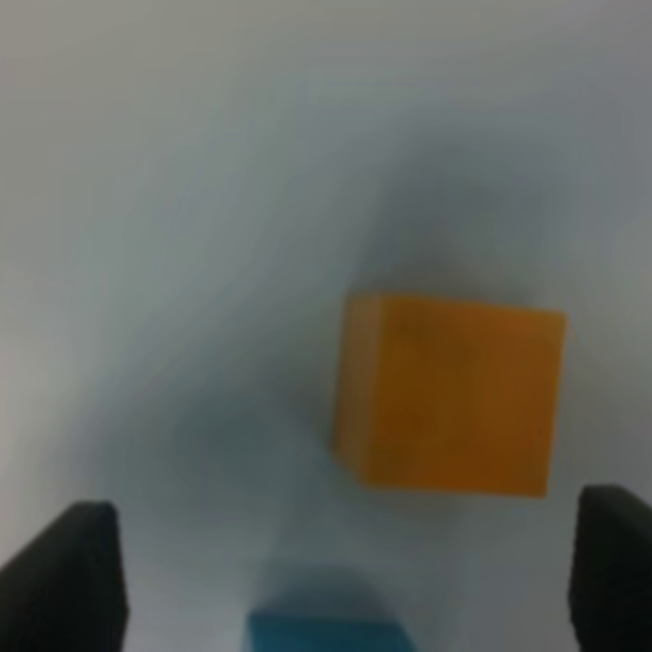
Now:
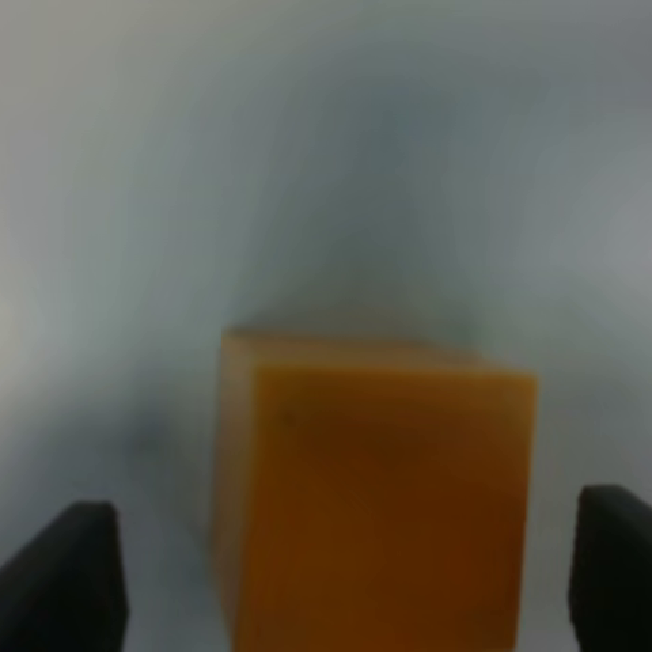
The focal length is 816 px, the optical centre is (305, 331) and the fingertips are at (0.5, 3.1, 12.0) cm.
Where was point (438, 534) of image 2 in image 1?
[496, 409]
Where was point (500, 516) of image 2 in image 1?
[538, 402]
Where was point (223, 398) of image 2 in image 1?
[347, 339]
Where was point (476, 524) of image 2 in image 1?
[521, 405]
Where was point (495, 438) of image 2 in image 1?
[535, 351]
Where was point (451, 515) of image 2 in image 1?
[505, 398]
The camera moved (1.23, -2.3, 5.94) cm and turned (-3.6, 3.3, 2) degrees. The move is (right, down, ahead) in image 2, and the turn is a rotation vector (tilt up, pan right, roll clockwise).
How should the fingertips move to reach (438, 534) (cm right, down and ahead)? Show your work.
Match in image 1: (496, 409)
Lens distortion: small
With the camera's turn undone = (496, 409) rotated by (3.6, -3.3, -2) degrees = (448, 351)
Shift in y = 351 - 534 = -183 px
Pixels from centre = 351 - 331 = 20 px
Depth = (focal length · move down - pixels from centre · move ahead) / shift = (816 · (-2.3) - 20 · 5.94) / (-183) = (-1876.8 - 118.8) / (-183) = -1995.6 / (-183) = 10.9 cm
Right of the camera = (x - centre x) · depth / focal length = (438 - 305) · 10.9 / 816 = 1.8 cm
Down from the camera = (y - centre y) · depth / focal length = (534 - 331) · 10.9 / 816 = 2.7 cm
Offset = (right, down, depth) - fingertips = (1.8, 2.7, 10.9) - (0.5, 3.1, 12.0) = (1.3, -0.4, -1.1) cm
Between the fingers? yes
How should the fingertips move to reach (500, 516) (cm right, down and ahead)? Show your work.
Match in image 1: (538, 402)
Lens distortion: small
With the camera's turn undone = (538, 402) rotated by (3.6, -3.3, -2) degrees = (489, 343)
Shift in y = 343 - 516 = -173 px
Pixels from centre = 343 - 331 = 12 px
Depth = (focal length · move down - pixels from centre · move ahead) / shift = (816 · (-2.3) - 12 · 5.94) / (-173) = (-1876.8 - 71.28) / (-173) = -1948.08 / (-173) = 11.3 cm
Right of the camera = (x - centre x) · depth / focal length = (500 - 305) · 11.3 / 816 = 2.7 cm
Down from the camera = (y - centre y) · depth / focal length = (516 - 331) · 11.3 / 816 = 2.6 cm
Offset = (right, down, depth) - fingertips = (2.7, 2.6, 11.3) - (0.5, 3.1, 12.0) = (2.2, -0.5, -0.7) cm
Between the fingers? maybe
